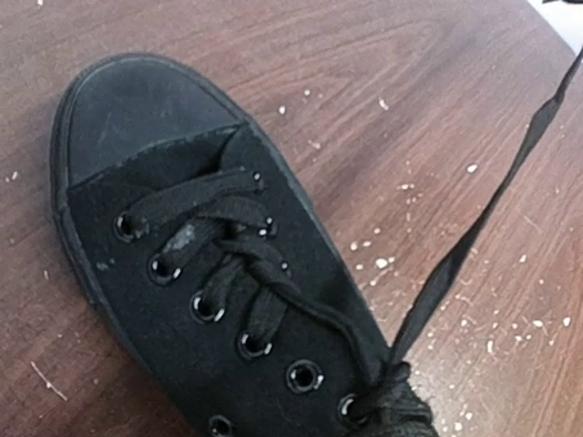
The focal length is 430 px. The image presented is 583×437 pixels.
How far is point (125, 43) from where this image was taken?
201 mm

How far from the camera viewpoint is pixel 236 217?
12.9 cm

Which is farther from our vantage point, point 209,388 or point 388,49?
point 388,49

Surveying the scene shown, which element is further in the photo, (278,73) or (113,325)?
(278,73)

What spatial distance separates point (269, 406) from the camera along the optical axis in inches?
4.19

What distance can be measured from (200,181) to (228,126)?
28 mm

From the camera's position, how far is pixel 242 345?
111mm

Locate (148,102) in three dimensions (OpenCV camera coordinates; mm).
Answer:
(-48, -39, 137)

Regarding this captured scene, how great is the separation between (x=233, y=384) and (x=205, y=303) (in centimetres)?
2.3

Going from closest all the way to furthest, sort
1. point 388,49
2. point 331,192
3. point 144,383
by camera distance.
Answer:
1. point 144,383
2. point 331,192
3. point 388,49

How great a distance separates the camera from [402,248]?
0.677ft

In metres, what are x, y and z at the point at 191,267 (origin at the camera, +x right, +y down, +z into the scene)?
(-0.028, 0.014, 0.119)

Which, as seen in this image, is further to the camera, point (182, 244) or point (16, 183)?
point (16, 183)

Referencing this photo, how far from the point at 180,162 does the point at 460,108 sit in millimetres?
216

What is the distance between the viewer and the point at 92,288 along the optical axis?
12.3 cm

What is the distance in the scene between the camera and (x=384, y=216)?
21.1 cm

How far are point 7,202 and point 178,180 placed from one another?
0.081 metres

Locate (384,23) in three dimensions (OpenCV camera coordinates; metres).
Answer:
(0.065, -0.142, 0.289)

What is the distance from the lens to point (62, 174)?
0.405ft

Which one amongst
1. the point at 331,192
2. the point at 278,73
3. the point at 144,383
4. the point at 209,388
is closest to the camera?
the point at 209,388

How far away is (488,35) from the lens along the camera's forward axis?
35.3cm

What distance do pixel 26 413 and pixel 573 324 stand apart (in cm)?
29.9

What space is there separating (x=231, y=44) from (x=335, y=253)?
139 millimetres
